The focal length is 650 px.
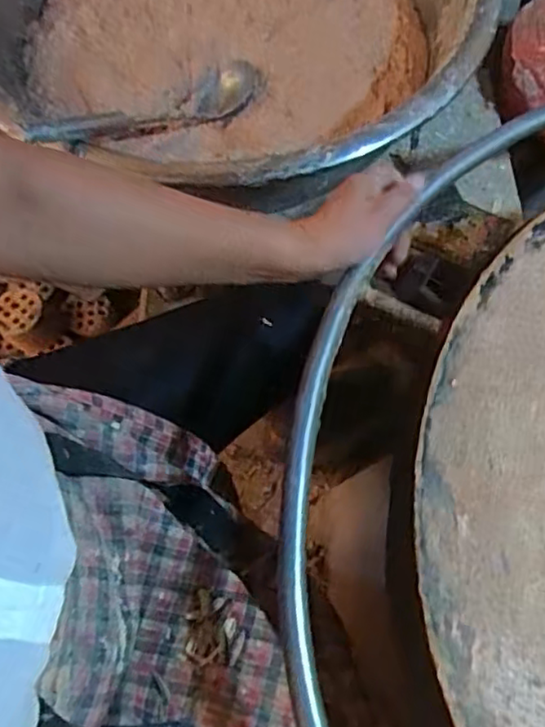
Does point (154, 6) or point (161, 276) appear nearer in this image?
point (161, 276)

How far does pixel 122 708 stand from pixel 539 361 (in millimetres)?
388

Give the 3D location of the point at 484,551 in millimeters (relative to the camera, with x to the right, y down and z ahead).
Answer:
(139, 122, 419)

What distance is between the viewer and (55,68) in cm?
80.5

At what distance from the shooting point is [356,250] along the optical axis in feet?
1.60

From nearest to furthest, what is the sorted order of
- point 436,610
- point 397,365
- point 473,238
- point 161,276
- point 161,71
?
point 436,610 → point 161,276 → point 473,238 → point 161,71 → point 397,365

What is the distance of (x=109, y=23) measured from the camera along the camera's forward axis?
83.3cm

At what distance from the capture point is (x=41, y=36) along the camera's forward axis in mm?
836

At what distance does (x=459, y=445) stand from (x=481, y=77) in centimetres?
63.0

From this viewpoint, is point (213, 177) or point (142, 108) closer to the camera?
point (213, 177)

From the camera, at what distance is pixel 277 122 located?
0.79 metres

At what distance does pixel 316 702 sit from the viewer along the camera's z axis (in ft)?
1.38

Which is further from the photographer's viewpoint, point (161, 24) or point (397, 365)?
point (397, 365)

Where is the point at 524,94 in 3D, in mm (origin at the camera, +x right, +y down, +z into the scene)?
(323, -346, 789)

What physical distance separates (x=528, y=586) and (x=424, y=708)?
0.56 m

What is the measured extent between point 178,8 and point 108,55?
117mm

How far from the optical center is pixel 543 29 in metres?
0.77

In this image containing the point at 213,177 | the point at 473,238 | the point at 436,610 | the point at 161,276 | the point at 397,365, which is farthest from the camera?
the point at 397,365

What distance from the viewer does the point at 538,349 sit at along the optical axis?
0.46 m

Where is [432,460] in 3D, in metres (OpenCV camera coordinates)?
(0.111, 0.066, 0.442)

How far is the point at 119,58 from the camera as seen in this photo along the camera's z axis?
0.82m

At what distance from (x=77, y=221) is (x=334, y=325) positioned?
198mm

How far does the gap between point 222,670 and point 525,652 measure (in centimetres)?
22.9
